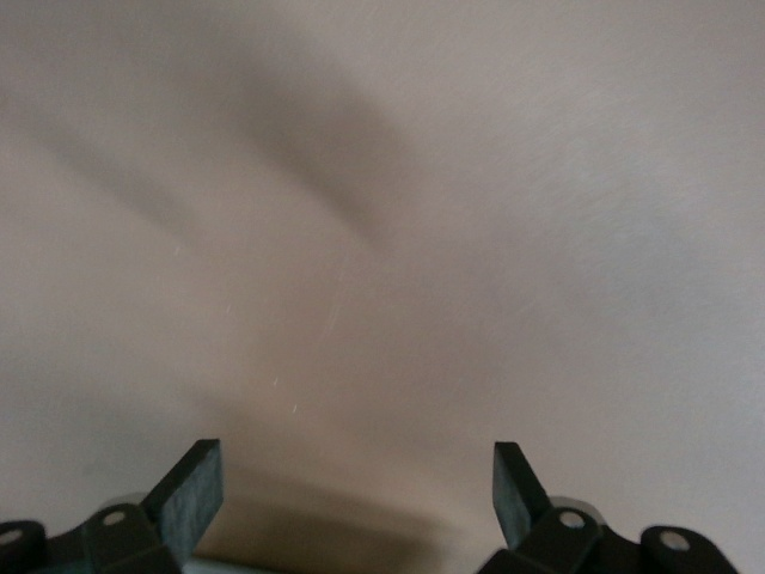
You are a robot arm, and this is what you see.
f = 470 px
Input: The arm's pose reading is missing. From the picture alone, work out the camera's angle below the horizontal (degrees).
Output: 58
